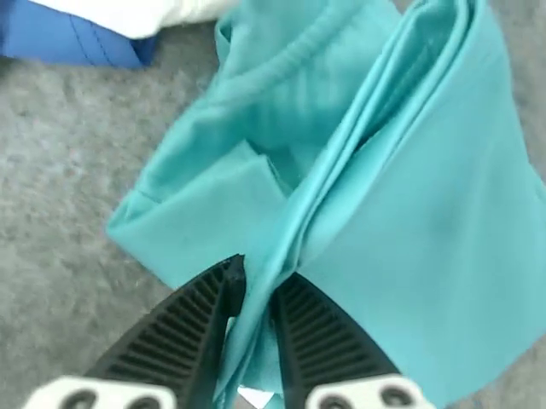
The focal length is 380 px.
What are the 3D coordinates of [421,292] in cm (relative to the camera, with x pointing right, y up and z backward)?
(5.3, -3.3, -14.5)

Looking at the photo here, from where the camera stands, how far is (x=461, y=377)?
167mm

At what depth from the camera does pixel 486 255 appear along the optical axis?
0.149 metres

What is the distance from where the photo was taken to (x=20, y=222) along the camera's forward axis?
16.7 cm

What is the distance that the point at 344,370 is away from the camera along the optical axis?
84 millimetres

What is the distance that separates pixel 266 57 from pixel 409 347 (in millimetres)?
121

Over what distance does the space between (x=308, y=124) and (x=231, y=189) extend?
37mm

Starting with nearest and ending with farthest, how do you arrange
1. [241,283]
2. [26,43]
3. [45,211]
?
[241,283]
[26,43]
[45,211]

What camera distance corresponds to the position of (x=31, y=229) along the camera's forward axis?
0.167 m

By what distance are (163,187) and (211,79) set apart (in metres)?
0.047

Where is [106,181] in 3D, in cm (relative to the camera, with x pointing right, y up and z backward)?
(-7.4, 1.0, -16.4)

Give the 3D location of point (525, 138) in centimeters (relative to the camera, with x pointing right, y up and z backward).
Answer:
(10.5, 2.8, -16.6)

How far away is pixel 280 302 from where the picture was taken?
10.8 cm

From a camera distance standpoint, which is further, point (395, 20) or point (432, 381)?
point (432, 381)

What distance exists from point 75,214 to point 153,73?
6.9 centimetres

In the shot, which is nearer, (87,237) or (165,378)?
(165,378)

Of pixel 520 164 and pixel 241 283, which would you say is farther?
pixel 520 164

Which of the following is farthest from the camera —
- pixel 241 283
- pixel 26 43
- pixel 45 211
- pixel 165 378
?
pixel 45 211

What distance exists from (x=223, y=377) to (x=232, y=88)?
0.298 feet

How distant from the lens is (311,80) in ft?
0.410

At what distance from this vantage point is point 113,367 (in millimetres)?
78

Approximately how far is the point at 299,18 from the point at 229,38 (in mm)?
32

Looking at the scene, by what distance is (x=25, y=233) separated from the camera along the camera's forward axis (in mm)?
168
